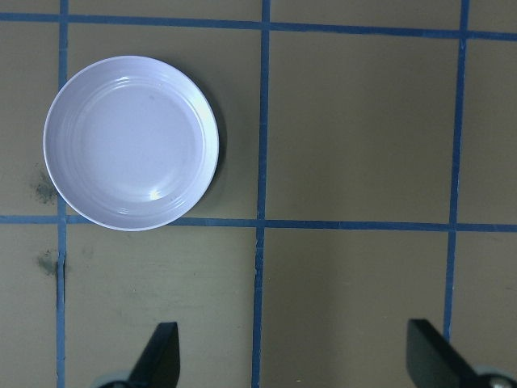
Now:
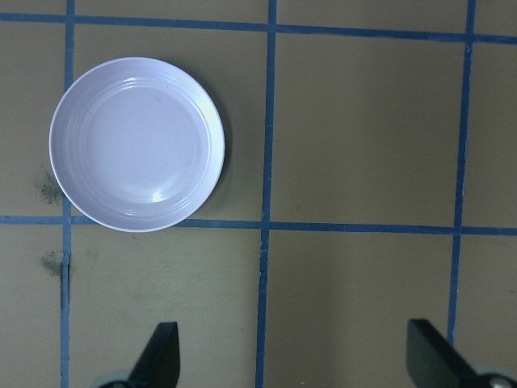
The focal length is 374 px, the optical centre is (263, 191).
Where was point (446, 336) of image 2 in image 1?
[443, 334]
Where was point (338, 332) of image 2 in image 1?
[334, 330]
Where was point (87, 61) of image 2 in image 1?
[81, 60]
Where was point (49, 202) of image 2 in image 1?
[44, 201]
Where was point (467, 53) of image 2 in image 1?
[461, 50]
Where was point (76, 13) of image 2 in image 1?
[70, 12]
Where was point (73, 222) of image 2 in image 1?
[68, 221]
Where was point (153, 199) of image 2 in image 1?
[147, 197]
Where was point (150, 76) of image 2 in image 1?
[144, 75]
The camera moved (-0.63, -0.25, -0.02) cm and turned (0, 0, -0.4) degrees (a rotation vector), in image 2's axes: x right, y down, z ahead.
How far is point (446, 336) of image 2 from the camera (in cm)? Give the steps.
Same point in image 1: (443, 334)
Lens distortion: small
Without the rotation = (443, 334) rotated by (0, 0, 0.4) degrees = (442, 335)
Parallax in x = 442 - 446 = -4 px, too small to triangulate
Estimated depth ≈ 47.3 cm
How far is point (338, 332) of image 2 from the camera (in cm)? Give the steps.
Same point in image 1: (334, 330)
Lens distortion: small
Without the rotation = (334, 330) rotated by (0, 0, 0.4) degrees = (333, 330)
Parallax in x = 333 - 338 = -5 px, too small to triangulate
Estimated depth ≈ 46.8 cm
